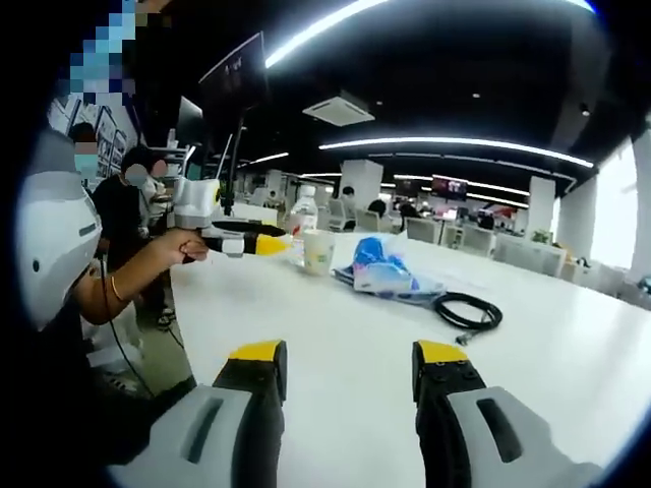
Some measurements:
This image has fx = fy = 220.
Hey, how wide's the paper cup (centimeters)?
=> 5.7 cm
How much does the paper cup measure along its longest side (centimeters)?
=> 9.1 cm
